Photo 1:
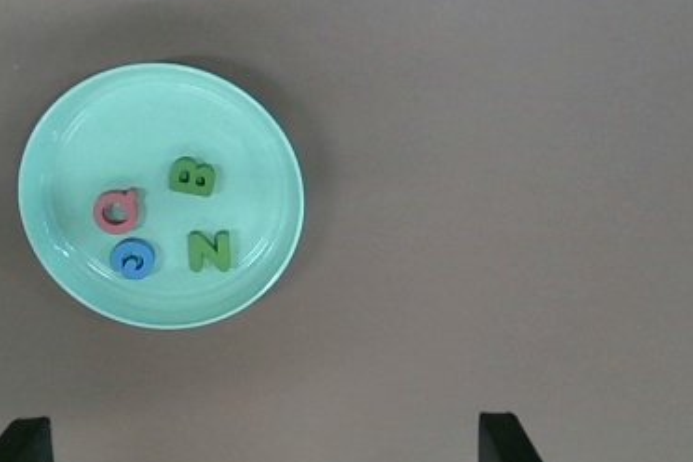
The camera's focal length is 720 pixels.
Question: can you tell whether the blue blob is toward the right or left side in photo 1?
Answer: Left.

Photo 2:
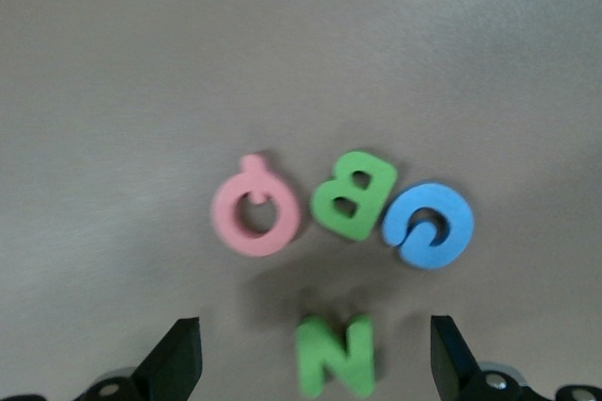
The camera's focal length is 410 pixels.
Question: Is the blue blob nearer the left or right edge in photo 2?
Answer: Right.

